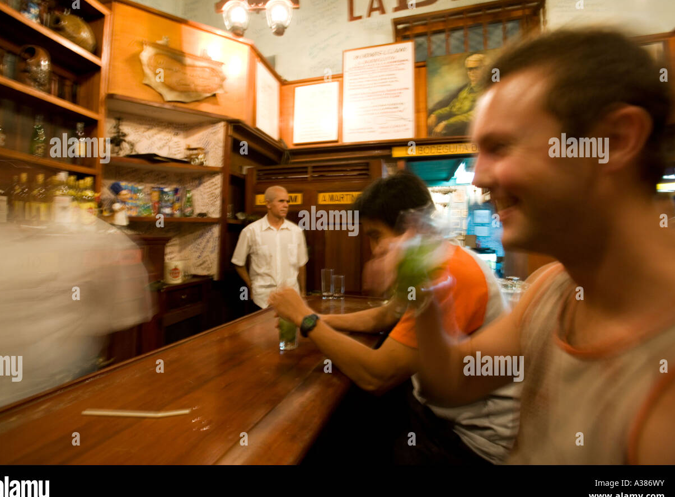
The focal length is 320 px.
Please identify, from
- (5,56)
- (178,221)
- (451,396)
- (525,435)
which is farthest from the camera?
(178,221)

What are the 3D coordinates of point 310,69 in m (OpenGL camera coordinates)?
(-0.40, 2.67, -4.71)

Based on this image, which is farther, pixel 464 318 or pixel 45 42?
pixel 45 42

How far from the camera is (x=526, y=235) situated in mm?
679

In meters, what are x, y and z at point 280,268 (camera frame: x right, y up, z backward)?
(-0.64, -0.22, -3.49)

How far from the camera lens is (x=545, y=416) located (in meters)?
0.76

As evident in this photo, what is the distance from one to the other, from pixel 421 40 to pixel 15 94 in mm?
4305

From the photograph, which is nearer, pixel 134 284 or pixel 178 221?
pixel 134 284

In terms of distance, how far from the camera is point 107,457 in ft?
2.12

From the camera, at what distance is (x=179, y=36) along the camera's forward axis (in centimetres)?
312

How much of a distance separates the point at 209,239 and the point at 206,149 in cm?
100

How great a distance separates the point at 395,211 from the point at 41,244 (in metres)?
1.30

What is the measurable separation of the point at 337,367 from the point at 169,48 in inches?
135

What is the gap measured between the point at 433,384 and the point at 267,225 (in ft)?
9.12

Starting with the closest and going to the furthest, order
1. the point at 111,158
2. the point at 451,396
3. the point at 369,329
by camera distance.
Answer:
the point at 451,396 < the point at 369,329 < the point at 111,158

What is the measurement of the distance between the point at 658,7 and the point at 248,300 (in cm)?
582

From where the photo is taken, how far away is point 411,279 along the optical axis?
0.80 metres

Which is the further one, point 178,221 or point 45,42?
point 178,221

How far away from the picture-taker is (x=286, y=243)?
352 cm

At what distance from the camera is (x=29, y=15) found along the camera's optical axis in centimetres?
211

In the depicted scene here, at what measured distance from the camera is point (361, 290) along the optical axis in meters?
3.71

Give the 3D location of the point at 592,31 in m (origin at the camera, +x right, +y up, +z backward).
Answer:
(0.51, 0.44, -0.65)

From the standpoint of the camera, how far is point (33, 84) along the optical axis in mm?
2166
